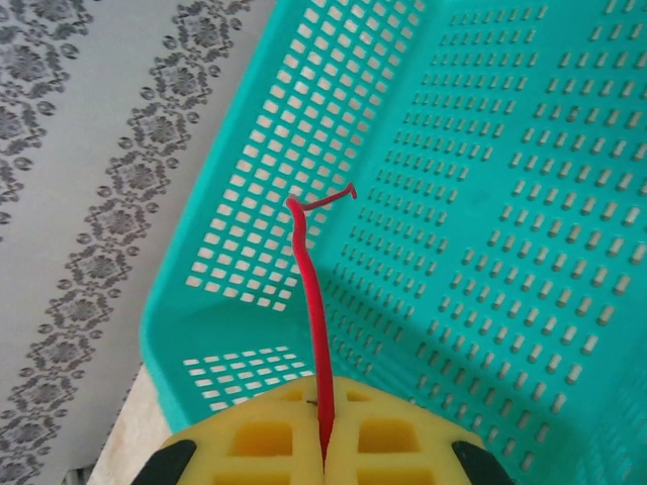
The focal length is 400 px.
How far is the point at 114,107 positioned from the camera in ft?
1.376

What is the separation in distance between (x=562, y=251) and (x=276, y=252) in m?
0.179

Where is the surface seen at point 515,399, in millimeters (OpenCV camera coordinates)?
(93, 74, 192)

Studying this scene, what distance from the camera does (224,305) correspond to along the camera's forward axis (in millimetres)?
283

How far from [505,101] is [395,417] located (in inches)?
8.81

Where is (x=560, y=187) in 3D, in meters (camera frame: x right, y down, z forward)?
(0.122, -0.031, 0.203)

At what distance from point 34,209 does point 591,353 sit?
0.491m

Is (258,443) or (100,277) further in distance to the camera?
(100,277)

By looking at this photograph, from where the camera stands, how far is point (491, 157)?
23.3 cm

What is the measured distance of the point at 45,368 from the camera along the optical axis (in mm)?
479

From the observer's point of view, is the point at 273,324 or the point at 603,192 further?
the point at 273,324

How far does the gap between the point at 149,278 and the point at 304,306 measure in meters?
0.295

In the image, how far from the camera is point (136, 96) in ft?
1.403

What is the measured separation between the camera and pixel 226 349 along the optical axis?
0.873 feet

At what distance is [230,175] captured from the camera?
0.259 metres

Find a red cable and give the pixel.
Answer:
(313, 323)

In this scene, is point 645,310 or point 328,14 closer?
point 645,310

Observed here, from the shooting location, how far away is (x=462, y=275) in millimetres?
227
